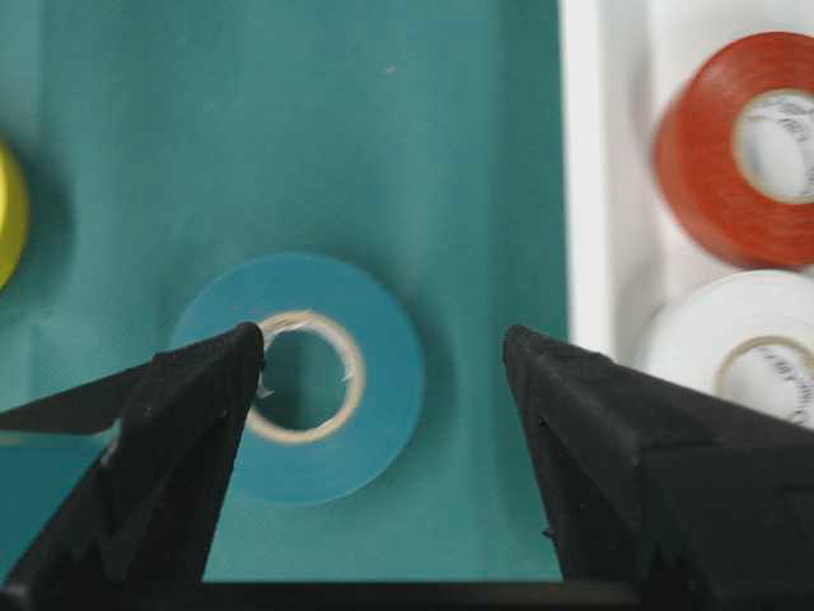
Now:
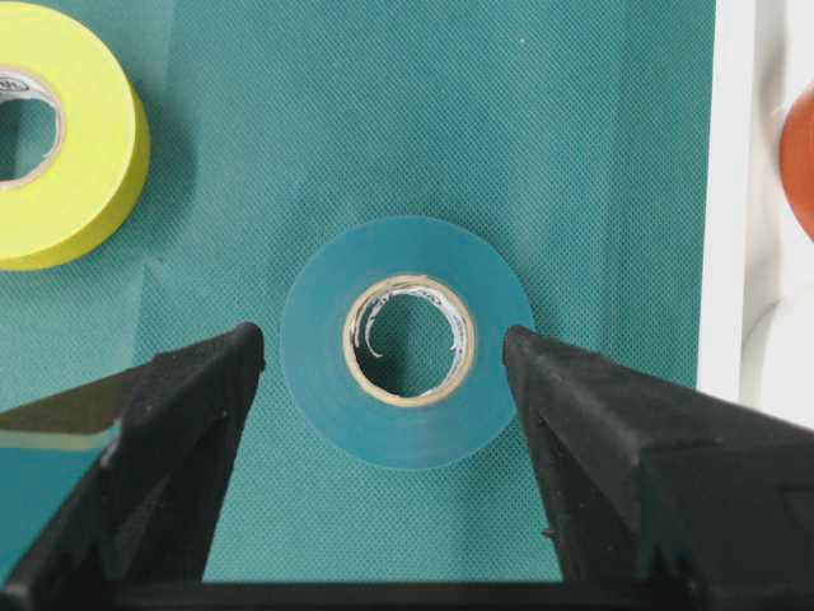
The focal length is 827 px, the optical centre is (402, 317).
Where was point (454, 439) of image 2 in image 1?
[350, 470]
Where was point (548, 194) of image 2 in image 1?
[429, 218]
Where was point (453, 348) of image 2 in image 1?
[343, 379]
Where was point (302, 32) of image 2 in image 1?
[172, 78]
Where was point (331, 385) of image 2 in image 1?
hidden
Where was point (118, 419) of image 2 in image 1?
on the gripper
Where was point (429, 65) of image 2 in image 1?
[301, 101]
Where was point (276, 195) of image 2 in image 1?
[158, 242]
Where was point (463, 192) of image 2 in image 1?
[345, 224]
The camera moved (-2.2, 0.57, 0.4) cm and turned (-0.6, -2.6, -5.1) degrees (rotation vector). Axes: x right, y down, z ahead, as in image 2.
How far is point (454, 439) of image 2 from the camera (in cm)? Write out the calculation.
In image 1: (350, 470)
Lens distortion: small
With the camera's turn undone = (350, 470) rotated by (0.6, 2.6, 5.1) degrees = (375, 457)
Shift in x = 375 - 454 = -79 px
Pixels from centre = 375 - 402 = -27 px
Depth = (focal length * move right - pixels from centre * move ahead) / shift = (827 * (-2.2) - (-27) * 0.4) / (-79) = (-1819.4 - (-10.8)) / (-79) = -1808.6 / (-79) = 22.9 cm
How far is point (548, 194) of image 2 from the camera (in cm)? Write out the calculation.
In image 1: (429, 218)
Lens distortion: small
With the camera's turn undone = (429, 218) rotated by (0.6, 2.6, 5.1) degrees = (476, 213)
Shift in x = 476 - 548 = -72 px
Pixels from centre = 476 - 402 = 74 px
Depth = (focal length * move right - pixels from centre * move ahead) / shift = (827 * (-2.2) - 74 * 0.4) / (-72) = (-1819.4 - 29.6) / (-72) = -1849 / (-72) = 25.7 cm
